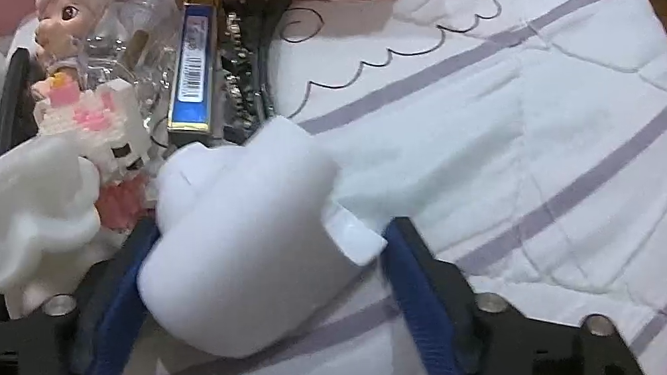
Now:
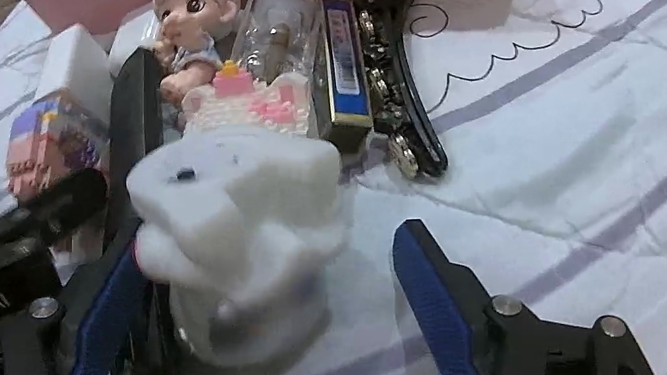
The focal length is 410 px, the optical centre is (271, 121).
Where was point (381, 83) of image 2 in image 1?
[235, 90]
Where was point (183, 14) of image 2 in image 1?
[54, 21]
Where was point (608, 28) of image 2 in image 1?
[503, 33]
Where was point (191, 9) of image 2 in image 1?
[65, 16]
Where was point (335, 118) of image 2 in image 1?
[171, 126]
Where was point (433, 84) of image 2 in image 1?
[293, 92]
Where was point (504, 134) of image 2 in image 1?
[360, 145]
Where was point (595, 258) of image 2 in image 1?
hidden
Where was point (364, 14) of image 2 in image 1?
[234, 19]
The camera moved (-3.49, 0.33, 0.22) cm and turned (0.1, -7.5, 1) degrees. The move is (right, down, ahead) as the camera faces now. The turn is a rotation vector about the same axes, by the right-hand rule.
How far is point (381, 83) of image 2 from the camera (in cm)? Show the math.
Same point in image 1: (235, 90)
Lens distortion: small
Corrected for the turn = (235, 90) rotated by (-0.1, 7.5, -1) degrees = (288, 91)
Parallax in x = 288 - 381 = -93 px
Pixels from centre = 288 - 271 = 17 px
Depth = (focal length * move right - pixels from centre * move ahead) / parallax = (410 * (-3.49) - 17 * 0.22) / (-93) = (-1430.9 - 3.74) / (-93) = -1434.64 / (-93) = 15.4 cm
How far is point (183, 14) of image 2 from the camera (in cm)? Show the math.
Same point in image 1: (54, 21)
Lens distortion: too large to triangulate
Depth by eye ≈ 16.7 cm
